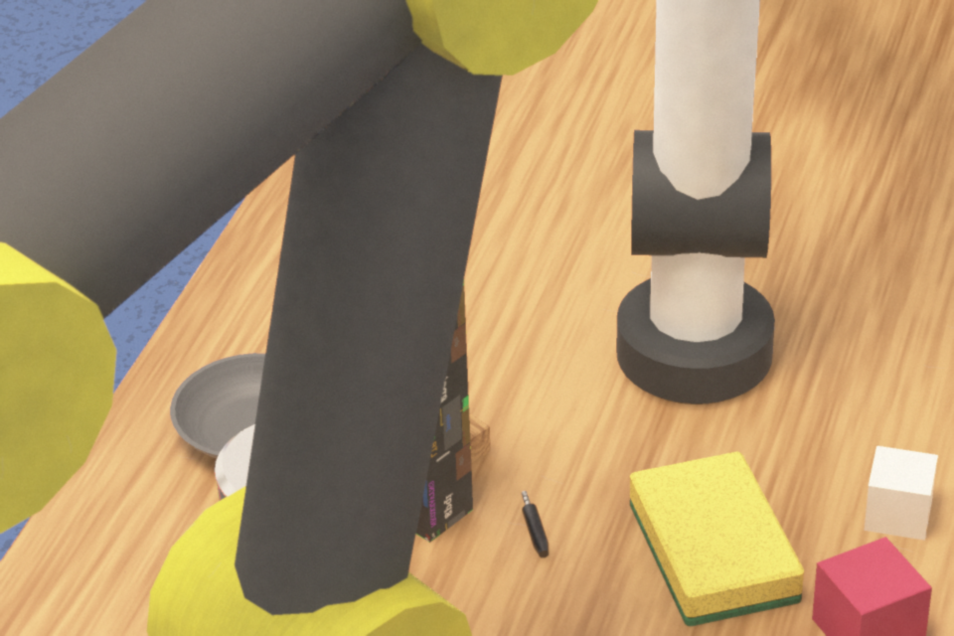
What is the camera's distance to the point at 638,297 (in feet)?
4.72

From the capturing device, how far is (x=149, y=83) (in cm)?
84.2

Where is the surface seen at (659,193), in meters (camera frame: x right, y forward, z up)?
(0.102, 1.338, 0.070)

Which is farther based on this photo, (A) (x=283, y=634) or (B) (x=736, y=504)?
(B) (x=736, y=504)

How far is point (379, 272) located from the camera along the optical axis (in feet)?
3.15

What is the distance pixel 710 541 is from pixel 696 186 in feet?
0.65

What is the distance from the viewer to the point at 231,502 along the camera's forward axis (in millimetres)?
1088

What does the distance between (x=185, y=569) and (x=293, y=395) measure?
0.408 ft

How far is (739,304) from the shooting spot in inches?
55.39

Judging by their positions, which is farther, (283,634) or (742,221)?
(742,221)

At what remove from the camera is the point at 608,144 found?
1.63 meters

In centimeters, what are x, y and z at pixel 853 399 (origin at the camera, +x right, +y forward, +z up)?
(22.2, 141.2, -4.8)

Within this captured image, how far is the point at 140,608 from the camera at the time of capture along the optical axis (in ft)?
4.24

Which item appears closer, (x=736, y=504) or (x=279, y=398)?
(x=279, y=398)

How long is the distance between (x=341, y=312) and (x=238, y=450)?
10.77 inches

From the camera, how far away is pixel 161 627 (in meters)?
1.08

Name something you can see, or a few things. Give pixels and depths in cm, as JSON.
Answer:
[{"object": "block", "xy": [900, 493], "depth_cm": 130.2}, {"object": "sponge", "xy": [715, 539], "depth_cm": 128.7}]

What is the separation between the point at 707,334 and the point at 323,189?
493 mm
